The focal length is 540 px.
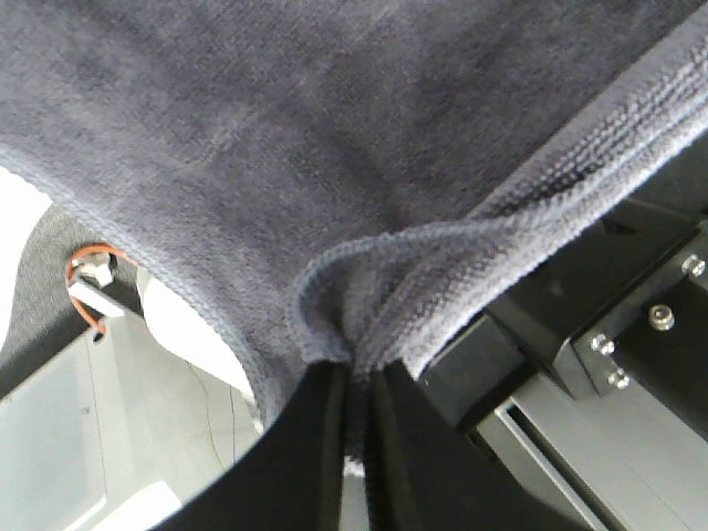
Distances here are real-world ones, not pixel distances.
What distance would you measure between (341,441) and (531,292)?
191 mm

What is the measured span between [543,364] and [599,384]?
29 millimetres

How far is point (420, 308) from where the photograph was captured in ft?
0.337

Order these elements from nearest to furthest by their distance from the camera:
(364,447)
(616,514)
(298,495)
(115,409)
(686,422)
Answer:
(298,495)
(364,447)
(686,422)
(616,514)
(115,409)

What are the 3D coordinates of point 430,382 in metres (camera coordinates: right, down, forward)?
(0.045, 0.081, 0.313)

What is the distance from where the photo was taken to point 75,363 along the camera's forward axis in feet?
3.136

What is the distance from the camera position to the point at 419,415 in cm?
8.7

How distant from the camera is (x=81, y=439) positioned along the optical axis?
83.6 centimetres

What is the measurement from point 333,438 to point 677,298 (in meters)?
0.199

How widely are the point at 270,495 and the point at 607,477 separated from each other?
298mm

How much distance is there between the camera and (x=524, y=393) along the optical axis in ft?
1.123

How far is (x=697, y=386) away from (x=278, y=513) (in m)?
0.203

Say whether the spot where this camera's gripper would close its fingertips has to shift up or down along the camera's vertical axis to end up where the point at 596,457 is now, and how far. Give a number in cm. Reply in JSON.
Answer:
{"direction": "down", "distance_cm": 9.0}

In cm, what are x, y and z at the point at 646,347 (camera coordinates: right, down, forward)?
(12.0, 4.3, 22.4)

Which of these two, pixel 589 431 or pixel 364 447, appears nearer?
pixel 364 447

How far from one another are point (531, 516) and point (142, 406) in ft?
2.983

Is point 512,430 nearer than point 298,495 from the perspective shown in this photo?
No

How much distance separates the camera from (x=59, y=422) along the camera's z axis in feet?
2.893

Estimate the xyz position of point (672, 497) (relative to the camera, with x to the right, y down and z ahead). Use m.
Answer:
(0.164, 0.131, 0.282)

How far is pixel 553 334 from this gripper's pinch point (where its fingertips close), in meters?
0.138

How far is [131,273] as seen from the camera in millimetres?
1019

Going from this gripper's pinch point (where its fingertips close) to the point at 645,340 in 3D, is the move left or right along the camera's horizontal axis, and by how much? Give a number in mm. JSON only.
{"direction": "right", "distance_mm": 120}

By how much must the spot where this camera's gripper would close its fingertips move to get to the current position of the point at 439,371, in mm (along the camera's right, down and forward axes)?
(50, 42, 190)

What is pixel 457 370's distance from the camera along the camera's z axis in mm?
319

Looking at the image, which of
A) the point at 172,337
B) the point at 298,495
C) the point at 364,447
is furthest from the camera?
the point at 172,337

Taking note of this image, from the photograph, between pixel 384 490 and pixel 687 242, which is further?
pixel 687 242

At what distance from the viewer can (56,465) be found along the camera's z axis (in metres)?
0.825
